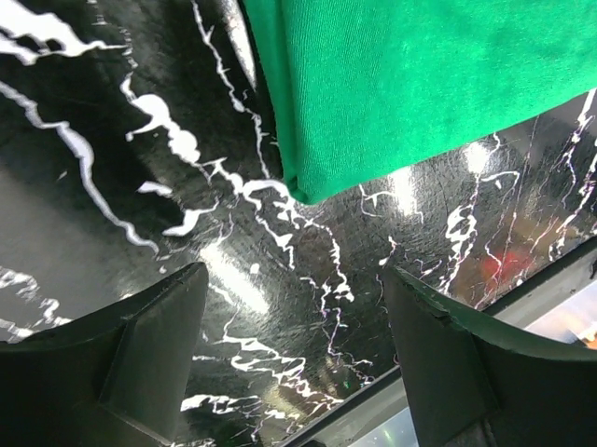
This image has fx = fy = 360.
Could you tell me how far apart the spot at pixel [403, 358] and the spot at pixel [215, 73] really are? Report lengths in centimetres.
That's roughly 11.2 centimetres.
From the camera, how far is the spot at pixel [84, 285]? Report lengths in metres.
About 0.143 metres.
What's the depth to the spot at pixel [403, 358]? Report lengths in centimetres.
Approximately 12.2 centimetres.
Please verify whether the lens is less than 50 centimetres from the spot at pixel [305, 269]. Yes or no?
Yes.
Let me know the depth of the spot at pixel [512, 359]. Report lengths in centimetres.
6.1 centimetres or so.
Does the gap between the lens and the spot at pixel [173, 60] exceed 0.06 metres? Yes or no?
Yes.
